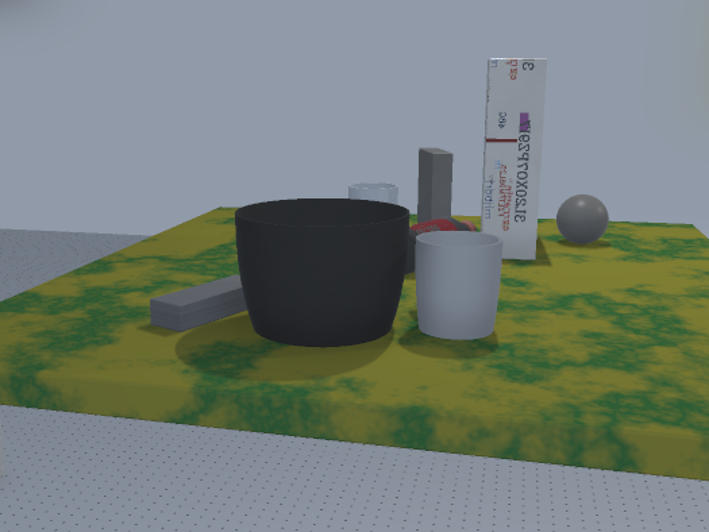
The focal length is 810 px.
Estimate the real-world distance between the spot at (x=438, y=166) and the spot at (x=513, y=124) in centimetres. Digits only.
13.0
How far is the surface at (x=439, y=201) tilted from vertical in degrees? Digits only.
0
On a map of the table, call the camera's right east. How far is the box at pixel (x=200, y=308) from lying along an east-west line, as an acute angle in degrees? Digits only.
55
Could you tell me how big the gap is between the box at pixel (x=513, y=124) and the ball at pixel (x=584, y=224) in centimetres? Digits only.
3.4
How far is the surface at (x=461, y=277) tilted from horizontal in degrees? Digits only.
88
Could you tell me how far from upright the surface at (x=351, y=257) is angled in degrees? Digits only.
2
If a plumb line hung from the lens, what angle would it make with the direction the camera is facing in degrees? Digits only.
77
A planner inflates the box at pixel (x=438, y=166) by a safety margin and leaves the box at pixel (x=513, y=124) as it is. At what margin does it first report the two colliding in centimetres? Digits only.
4.0
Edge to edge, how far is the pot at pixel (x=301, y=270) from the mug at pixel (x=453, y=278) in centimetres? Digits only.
0.6
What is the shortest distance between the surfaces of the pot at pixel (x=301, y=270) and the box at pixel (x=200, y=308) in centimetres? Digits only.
1.7
